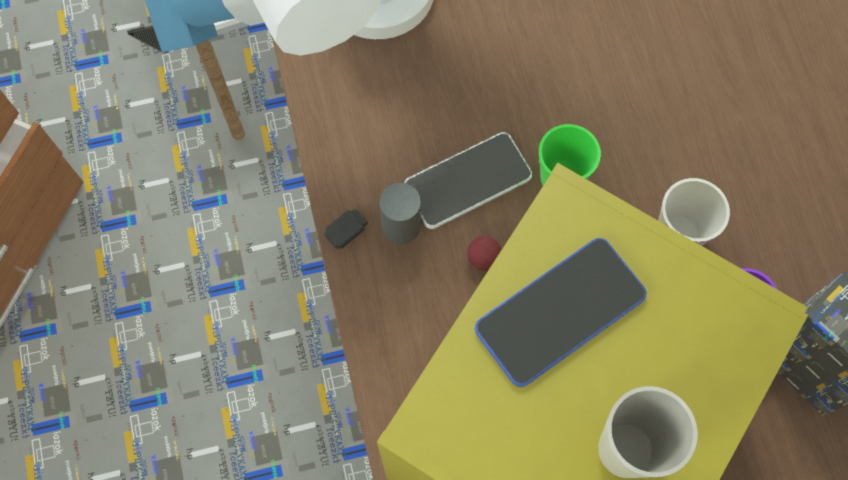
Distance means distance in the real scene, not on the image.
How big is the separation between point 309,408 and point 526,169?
100.5 cm

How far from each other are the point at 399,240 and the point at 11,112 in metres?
1.023

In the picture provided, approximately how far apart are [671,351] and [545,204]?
16.6cm

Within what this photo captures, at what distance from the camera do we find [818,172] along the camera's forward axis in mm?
1254

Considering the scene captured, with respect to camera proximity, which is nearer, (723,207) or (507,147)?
(723,207)

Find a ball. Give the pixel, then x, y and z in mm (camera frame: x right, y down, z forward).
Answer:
(483, 252), at (66, 14, 1180)

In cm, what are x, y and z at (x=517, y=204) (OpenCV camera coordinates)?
(10.9, -4.1, 124.0)

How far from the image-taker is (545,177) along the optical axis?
1.201 m

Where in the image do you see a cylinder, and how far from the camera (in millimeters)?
[400, 213], 1150 millimeters

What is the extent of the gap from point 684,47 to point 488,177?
0.988 feet

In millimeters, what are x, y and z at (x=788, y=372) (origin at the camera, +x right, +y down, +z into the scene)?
(395, 144, 1153)

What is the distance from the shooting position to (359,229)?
3.990 ft

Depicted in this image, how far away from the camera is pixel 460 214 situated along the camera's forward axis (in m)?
1.229

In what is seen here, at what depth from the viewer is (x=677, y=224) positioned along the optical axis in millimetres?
1228

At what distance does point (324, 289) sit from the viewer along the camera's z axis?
2.170 m

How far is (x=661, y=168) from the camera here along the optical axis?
1.255m

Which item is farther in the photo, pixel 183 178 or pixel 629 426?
pixel 183 178

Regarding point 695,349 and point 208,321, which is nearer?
point 695,349

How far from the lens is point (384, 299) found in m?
1.203
